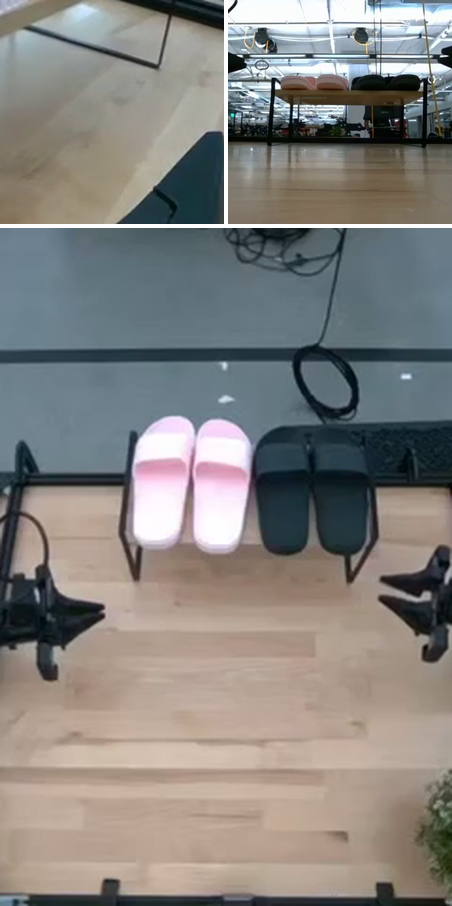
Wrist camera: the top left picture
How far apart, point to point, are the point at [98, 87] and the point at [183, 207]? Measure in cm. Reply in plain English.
Measured point to point, the point at [98, 87] and the point at [183, 207] are 43.4 centimetres apart.

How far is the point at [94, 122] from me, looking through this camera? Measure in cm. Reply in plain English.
Seen from the camera, the point at [94, 122] lies at a depth of 43.7 centimetres.

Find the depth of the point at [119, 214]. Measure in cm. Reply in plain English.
The point at [119, 214] has a depth from the camera of 33.6 centimetres.

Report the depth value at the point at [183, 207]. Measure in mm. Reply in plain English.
The distance from the camera to the point at [183, 207] is 69 millimetres.

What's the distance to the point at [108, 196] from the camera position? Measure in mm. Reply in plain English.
The distance from the camera to the point at [108, 196] is 351 millimetres.

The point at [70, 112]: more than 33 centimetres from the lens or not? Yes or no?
Yes.

